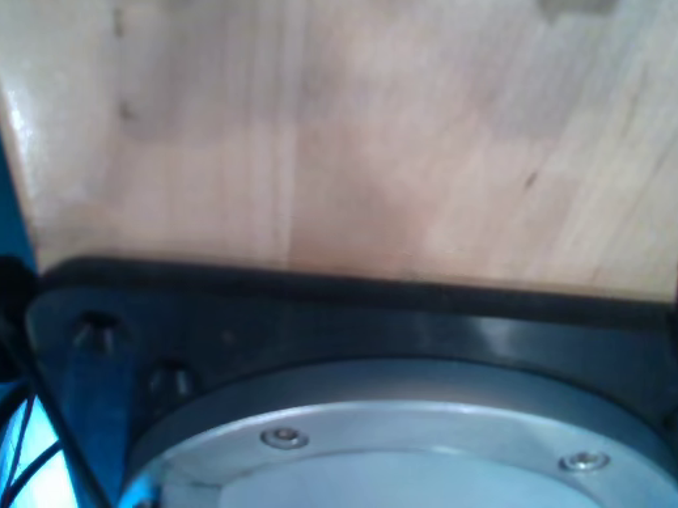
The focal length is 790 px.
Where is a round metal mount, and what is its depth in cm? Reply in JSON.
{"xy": [392, 432], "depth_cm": 13.9}
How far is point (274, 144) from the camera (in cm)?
11.2
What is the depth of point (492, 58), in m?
0.101
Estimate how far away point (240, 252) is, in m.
0.128
